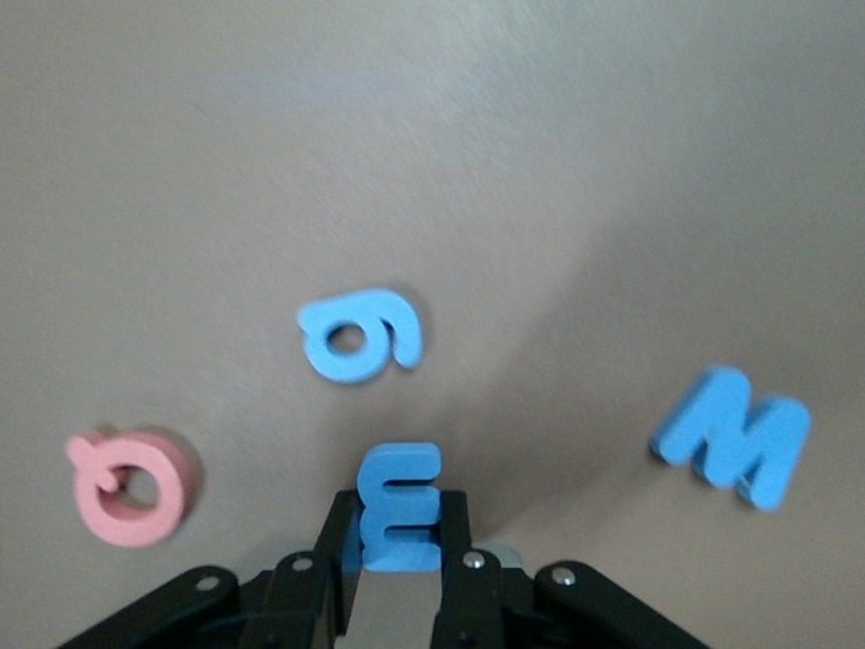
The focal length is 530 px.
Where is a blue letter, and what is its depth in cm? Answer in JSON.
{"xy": [746, 449], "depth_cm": 14.7}
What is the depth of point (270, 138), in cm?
14.9
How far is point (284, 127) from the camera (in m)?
0.149
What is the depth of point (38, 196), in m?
0.153
